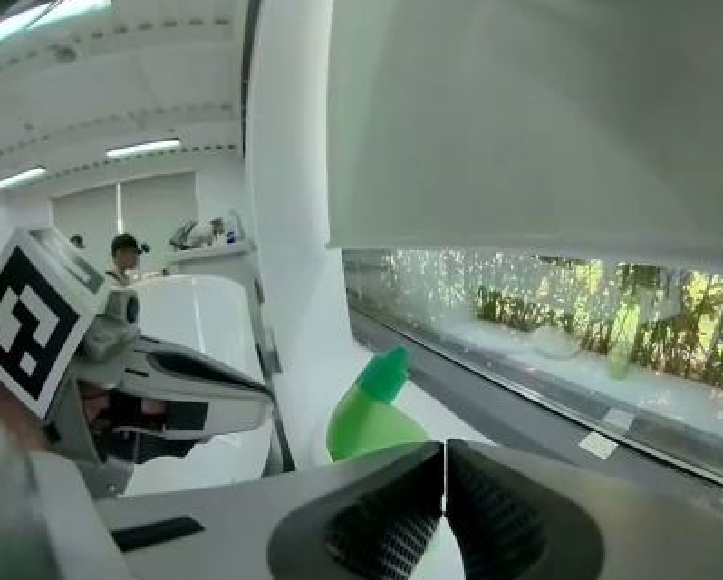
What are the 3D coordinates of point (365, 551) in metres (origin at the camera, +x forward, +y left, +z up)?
(0.060, 0.004, -0.073)

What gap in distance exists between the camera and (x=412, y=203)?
0.332 metres

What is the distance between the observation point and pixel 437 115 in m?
0.265

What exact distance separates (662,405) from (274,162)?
3.016 ft

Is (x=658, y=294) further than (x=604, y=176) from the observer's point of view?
Yes

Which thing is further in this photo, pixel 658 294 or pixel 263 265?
pixel 263 265

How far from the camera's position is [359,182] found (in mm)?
483

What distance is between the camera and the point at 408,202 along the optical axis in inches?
13.32

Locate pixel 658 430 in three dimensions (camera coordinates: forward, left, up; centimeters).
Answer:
(19.6, -37.7, -18.9)

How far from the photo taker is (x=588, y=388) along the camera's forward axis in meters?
0.324

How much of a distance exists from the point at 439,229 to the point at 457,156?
7.9 centimetres

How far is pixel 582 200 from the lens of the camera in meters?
0.136

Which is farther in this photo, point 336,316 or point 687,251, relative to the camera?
point 336,316

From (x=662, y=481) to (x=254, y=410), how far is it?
417 mm

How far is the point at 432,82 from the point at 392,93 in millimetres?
100

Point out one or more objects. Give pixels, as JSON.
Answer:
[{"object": "bottle", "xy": [374, 417]}]

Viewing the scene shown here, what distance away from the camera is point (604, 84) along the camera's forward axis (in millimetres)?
106

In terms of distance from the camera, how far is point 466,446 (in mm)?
86
